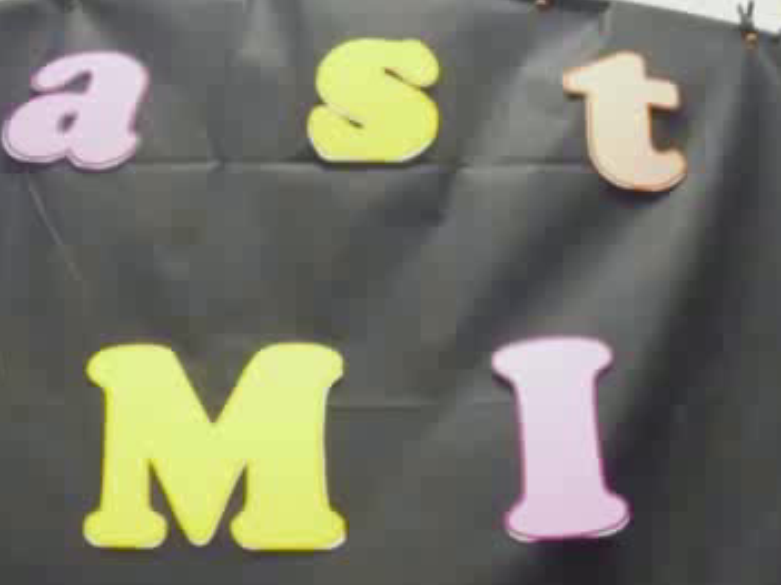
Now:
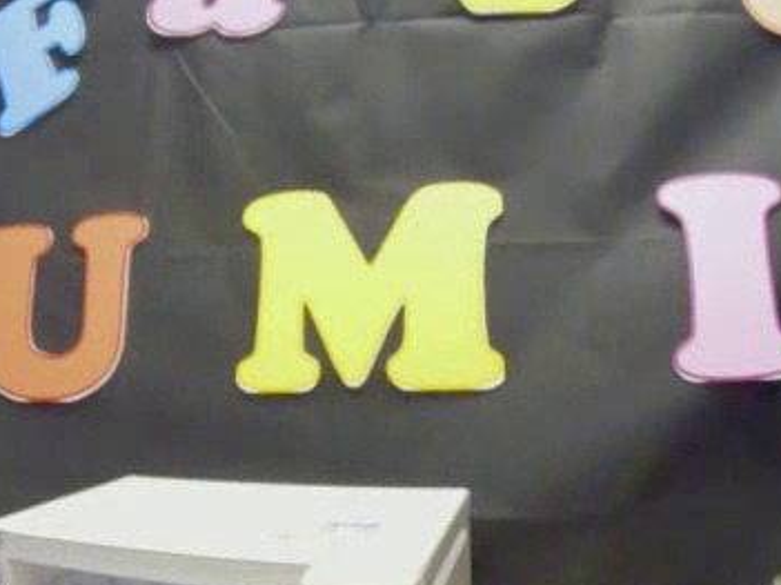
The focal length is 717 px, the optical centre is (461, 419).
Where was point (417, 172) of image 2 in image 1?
[260, 329]
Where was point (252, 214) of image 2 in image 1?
[97, 365]
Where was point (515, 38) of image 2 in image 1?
[363, 188]
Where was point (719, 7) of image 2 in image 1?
[566, 158]
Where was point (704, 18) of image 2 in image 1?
[549, 171]
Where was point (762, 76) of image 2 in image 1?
[601, 231]
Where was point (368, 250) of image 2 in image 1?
[211, 408]
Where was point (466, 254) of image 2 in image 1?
[306, 416]
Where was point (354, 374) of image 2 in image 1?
[200, 532]
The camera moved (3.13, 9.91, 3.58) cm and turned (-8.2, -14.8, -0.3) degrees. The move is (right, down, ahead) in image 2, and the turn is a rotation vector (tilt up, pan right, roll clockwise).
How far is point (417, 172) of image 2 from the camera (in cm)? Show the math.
Match in image 1: (260, 329)
Lens distortion: too large to triangulate
Depth by eye ≈ 90.0 cm
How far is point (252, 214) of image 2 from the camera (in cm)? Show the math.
Match in image 1: (97, 365)
Lens distortion: too large to triangulate
Depth by eye ≈ 91.1 cm
